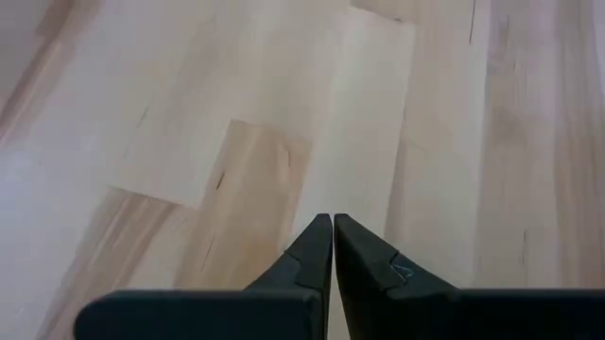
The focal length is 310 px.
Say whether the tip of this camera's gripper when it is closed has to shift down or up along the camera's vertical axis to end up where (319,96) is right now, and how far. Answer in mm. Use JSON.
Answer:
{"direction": "up", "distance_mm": 60}

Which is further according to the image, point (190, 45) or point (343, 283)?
point (190, 45)

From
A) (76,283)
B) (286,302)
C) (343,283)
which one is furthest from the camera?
(76,283)

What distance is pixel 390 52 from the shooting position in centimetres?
17.8

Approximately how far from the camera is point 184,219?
140 millimetres

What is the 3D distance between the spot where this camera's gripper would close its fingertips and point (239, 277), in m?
0.055

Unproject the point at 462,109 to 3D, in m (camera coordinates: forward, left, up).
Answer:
(0.173, -0.090, 0.036)

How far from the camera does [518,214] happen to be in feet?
0.520

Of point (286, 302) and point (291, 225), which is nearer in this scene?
point (286, 302)

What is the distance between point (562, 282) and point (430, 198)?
0.253ft

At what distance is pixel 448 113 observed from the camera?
171mm

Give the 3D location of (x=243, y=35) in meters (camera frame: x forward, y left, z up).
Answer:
(0.171, 0.035, 0.077)

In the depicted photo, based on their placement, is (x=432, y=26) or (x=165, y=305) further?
(x=432, y=26)

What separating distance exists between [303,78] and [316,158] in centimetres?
4.6

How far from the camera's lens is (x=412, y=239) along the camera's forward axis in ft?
0.489

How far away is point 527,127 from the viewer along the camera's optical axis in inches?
6.87

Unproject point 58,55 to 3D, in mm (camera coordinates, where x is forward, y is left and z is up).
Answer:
(155, 127, 61)

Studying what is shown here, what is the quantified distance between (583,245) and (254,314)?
7.71 inches

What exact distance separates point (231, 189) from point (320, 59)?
0.088 metres

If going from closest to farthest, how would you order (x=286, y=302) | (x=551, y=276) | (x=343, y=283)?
1. (x=286, y=302)
2. (x=343, y=283)
3. (x=551, y=276)

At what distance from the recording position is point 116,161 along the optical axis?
0.144 m

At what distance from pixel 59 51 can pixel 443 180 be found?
21.0 cm

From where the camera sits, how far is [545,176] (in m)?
0.167

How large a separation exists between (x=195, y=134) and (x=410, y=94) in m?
0.118

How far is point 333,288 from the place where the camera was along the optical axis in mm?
138

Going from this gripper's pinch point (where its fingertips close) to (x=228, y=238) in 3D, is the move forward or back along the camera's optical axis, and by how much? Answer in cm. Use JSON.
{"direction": "forward", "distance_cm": 3.0}

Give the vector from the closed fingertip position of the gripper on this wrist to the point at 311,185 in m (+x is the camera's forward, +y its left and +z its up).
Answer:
(0.041, 0.007, 0.013)
